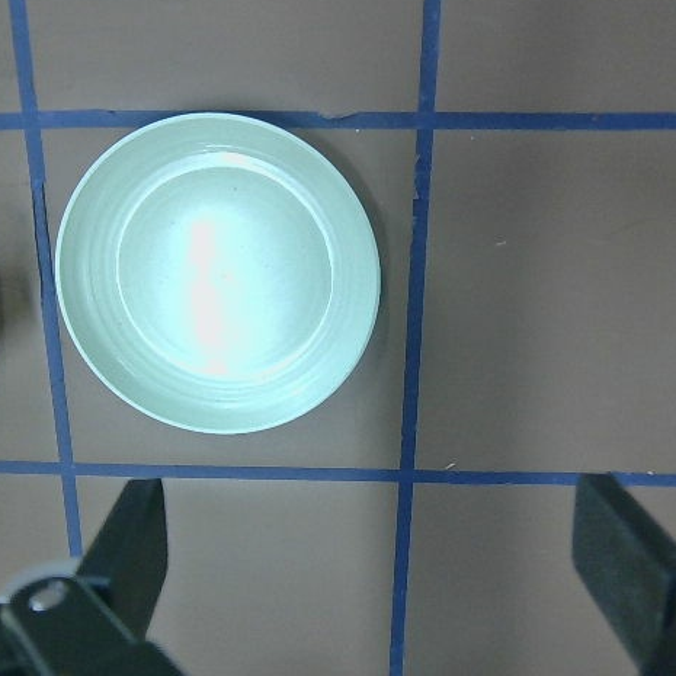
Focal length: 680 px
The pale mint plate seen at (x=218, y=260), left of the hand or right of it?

Left

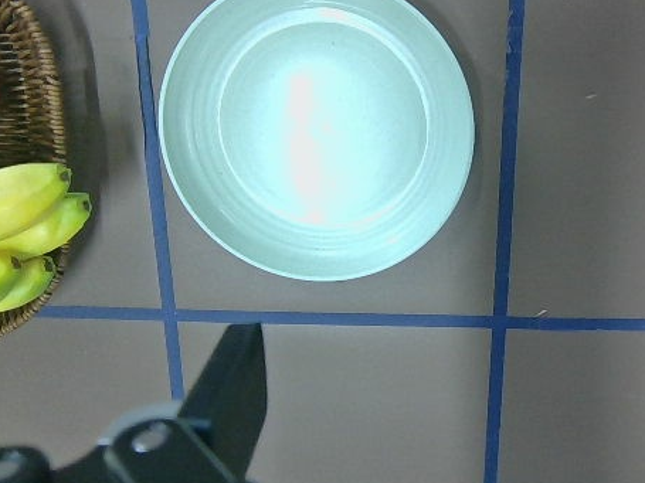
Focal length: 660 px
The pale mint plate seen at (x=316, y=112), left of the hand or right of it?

Left

